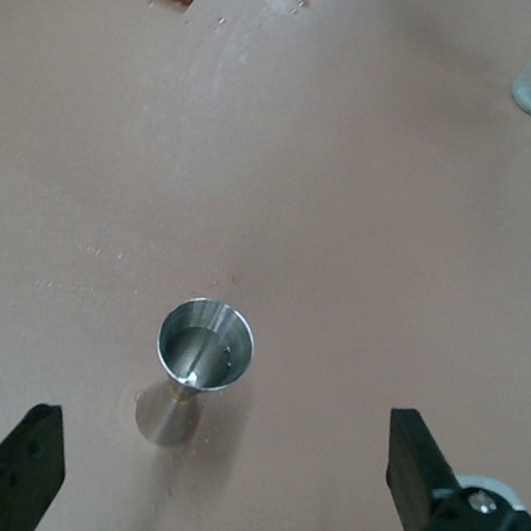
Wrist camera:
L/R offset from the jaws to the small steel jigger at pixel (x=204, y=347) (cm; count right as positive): -2.0
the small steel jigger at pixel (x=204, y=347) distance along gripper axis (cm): 12.0
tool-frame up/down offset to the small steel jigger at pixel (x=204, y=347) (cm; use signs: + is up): -2.0
